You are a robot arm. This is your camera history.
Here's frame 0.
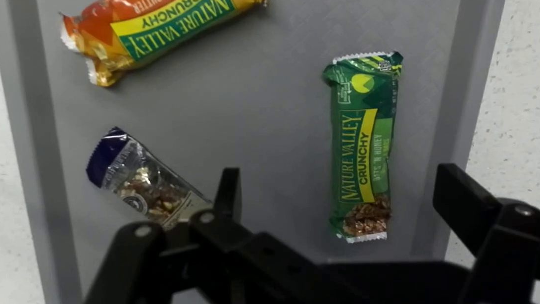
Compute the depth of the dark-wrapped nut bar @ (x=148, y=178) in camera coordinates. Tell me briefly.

246 millimetres or so.

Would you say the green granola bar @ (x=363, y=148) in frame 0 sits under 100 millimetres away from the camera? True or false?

false

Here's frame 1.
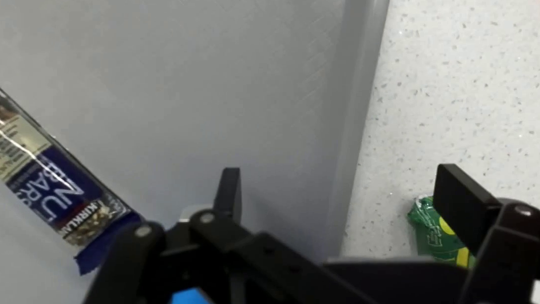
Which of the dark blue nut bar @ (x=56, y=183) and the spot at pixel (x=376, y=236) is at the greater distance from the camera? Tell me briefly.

The spot at pixel (x=376, y=236) is more distant.

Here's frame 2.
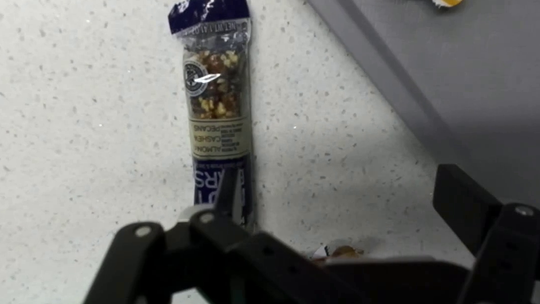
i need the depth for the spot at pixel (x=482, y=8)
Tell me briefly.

Close to 198 millimetres.

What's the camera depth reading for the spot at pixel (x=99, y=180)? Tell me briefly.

The depth is 234 millimetres.

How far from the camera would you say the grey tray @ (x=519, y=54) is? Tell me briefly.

Maybe 205 millimetres.

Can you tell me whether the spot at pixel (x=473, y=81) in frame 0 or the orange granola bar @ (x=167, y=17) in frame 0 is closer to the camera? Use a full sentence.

The orange granola bar @ (x=167, y=17) in frame 0 is the nearer one.

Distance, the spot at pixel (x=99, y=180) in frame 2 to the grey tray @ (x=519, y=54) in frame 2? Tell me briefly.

Around 266 millimetres, point to point.

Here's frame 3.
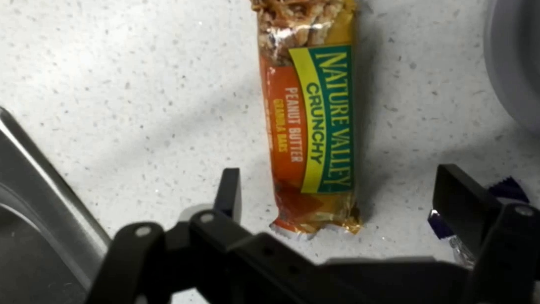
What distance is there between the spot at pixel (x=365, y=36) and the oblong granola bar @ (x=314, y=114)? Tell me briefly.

Roughly 44 millimetres in a straight line.

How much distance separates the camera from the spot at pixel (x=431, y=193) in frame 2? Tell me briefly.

It's about 236 millimetres away.

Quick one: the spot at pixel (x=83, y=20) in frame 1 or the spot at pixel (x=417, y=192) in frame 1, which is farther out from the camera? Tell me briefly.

The spot at pixel (x=417, y=192) in frame 1 is further away.

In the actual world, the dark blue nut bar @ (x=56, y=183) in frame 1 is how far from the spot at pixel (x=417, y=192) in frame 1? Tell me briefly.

About 224 millimetres, straight-line.

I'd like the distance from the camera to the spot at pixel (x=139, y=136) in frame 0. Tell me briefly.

Its depth is about 250 millimetres.

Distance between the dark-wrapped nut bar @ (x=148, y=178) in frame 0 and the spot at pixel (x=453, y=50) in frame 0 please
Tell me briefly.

Estimated: 224 millimetres.

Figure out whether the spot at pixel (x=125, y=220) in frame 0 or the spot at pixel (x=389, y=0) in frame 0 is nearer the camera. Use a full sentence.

The spot at pixel (x=389, y=0) in frame 0 is nearer the lens.

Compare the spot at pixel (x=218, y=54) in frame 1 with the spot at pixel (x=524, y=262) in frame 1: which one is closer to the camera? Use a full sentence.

The nearer one is the spot at pixel (x=524, y=262) in frame 1.

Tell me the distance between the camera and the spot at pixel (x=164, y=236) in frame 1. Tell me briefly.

Maybe 109 millimetres.

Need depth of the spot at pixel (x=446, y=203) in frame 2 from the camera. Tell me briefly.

151 millimetres, roughly.

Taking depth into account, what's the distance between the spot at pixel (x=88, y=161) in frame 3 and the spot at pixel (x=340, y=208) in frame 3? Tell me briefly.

It's about 149 millimetres.

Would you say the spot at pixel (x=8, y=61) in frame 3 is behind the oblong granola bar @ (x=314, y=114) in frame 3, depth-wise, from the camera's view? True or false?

true

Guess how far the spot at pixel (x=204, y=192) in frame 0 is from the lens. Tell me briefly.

268 millimetres, roughly.

